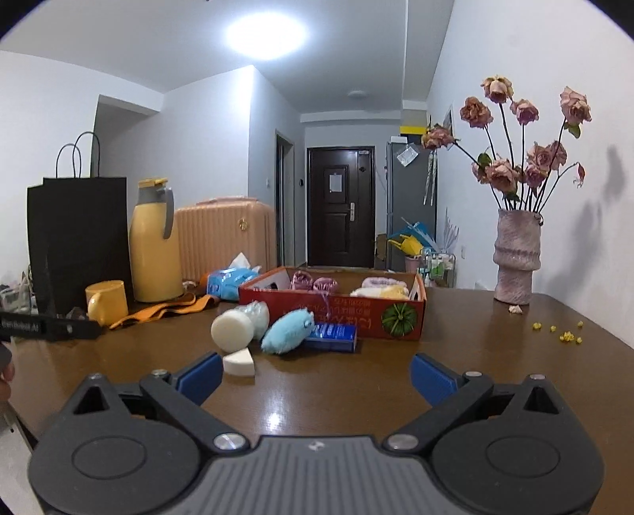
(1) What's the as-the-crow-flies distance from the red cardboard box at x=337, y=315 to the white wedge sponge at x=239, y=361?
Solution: The distance of the red cardboard box at x=337, y=315 from the white wedge sponge at x=239, y=361 is about 7.2 inches.
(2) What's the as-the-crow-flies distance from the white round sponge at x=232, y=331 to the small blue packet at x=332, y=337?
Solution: The distance of the white round sponge at x=232, y=331 from the small blue packet at x=332, y=337 is about 5.6 inches.
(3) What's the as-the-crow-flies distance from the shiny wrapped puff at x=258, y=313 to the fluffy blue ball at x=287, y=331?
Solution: The distance of the shiny wrapped puff at x=258, y=313 from the fluffy blue ball at x=287, y=331 is about 2.7 inches.
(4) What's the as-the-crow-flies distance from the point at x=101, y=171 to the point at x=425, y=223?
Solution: The distance of the point at x=101, y=171 from the point at x=425, y=223 is about 175.1 inches.
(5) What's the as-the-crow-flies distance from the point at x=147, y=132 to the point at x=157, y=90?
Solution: The distance of the point at x=147, y=132 from the point at x=157, y=90 is about 22.5 inches.
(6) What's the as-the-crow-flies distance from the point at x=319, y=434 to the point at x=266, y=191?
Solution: The distance of the point at x=319, y=434 from the point at x=266, y=191 is about 134.5 inches.
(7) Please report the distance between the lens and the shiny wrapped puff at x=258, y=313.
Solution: The range from the camera to the shiny wrapped puff at x=258, y=313 is 17.5 inches.
